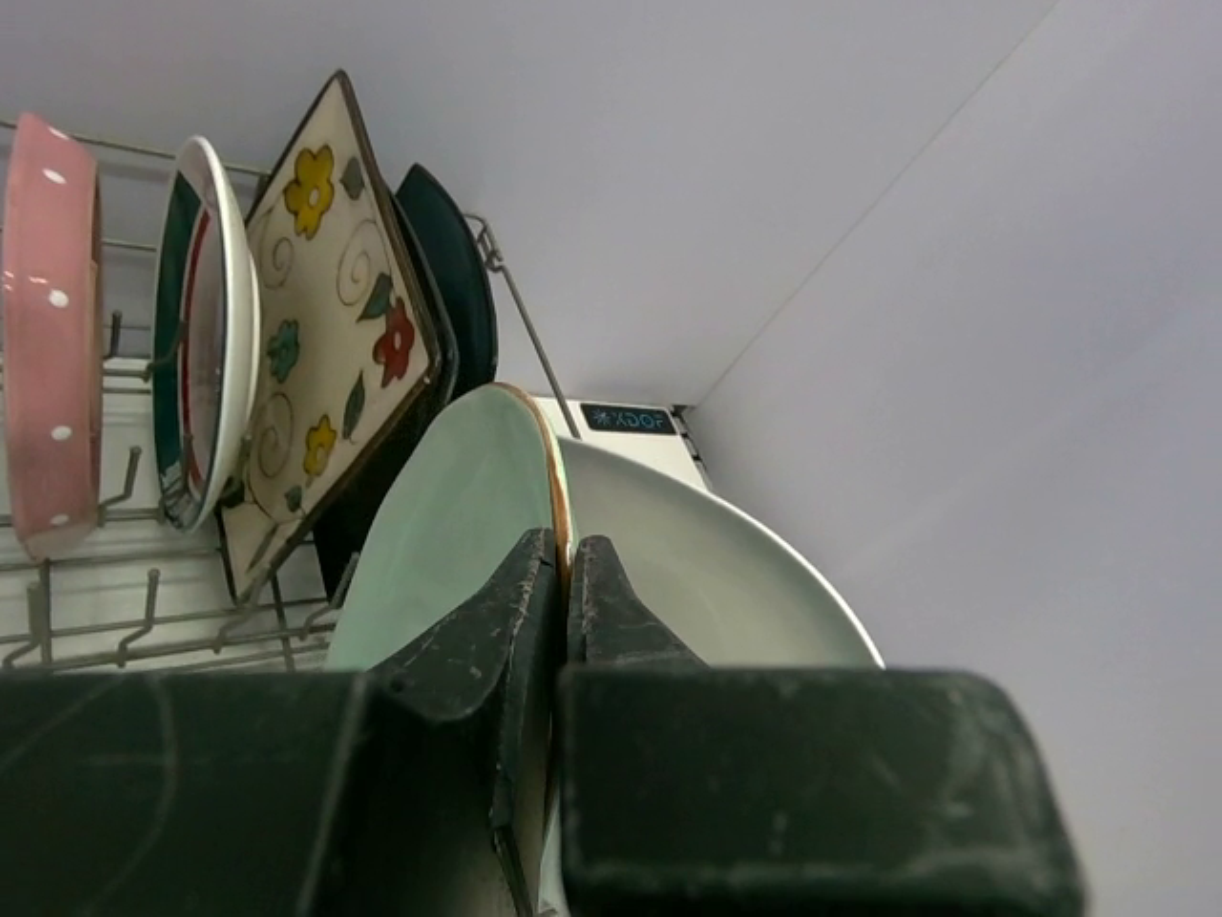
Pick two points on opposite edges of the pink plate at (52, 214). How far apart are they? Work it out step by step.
Real size ≈ 17.9 cm
Edge pixels: (49, 126), (54, 556)
Size in the image = √((54 − 49)² + (556 − 126)²) = 430 px
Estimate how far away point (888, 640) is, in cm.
63.5
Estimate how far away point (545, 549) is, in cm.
13.2
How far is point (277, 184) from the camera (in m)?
0.423
